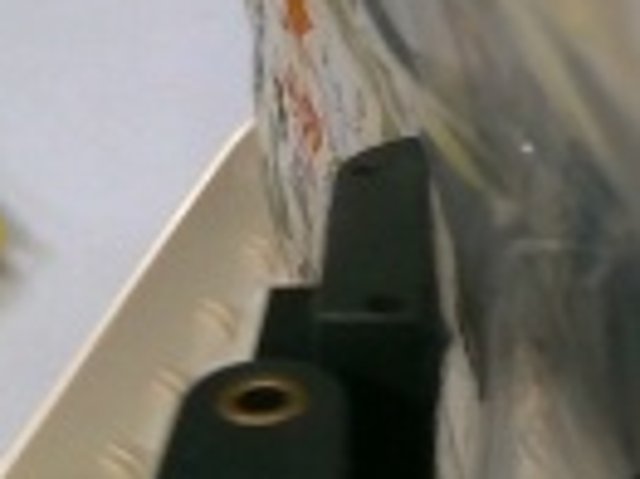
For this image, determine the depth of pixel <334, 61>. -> 0.127 m
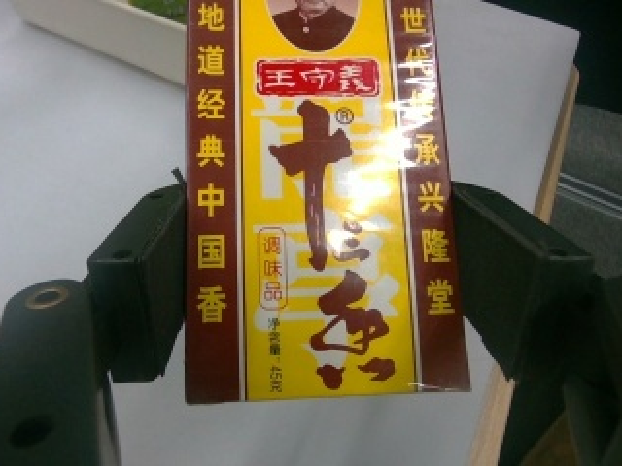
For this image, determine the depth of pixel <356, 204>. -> 0.083 m
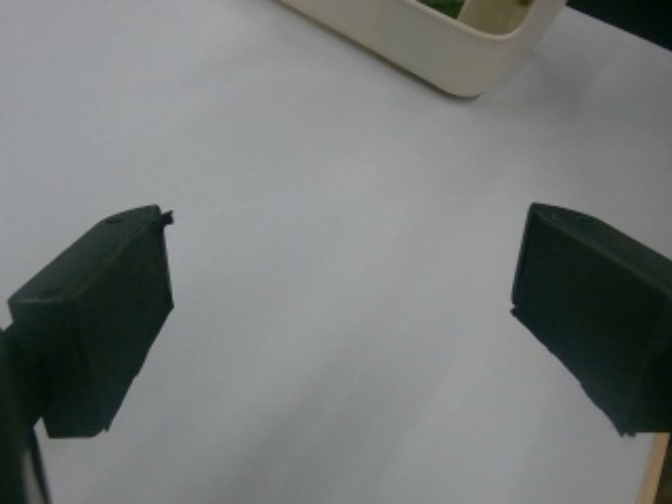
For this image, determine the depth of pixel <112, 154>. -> 0.233 m
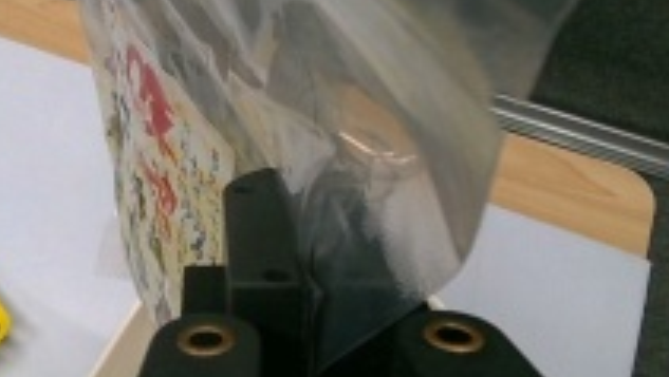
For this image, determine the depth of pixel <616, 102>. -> 1.407 m
